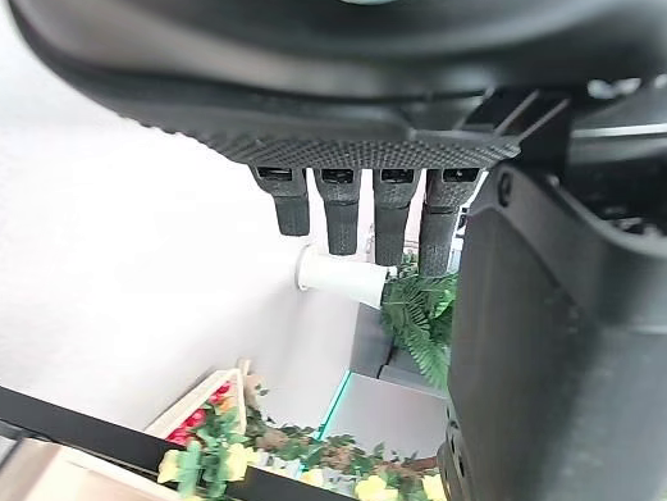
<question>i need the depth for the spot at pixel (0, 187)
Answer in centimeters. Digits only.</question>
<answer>62.2</answer>
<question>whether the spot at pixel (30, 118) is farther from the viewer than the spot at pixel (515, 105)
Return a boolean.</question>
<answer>true</answer>
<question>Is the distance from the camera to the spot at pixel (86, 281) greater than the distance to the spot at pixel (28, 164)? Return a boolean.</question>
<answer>true</answer>
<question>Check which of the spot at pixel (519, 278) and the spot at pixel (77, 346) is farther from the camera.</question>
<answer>spot at pixel (77, 346)</answer>
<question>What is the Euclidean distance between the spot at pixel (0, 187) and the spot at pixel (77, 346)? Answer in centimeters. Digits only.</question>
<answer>32.1</answer>
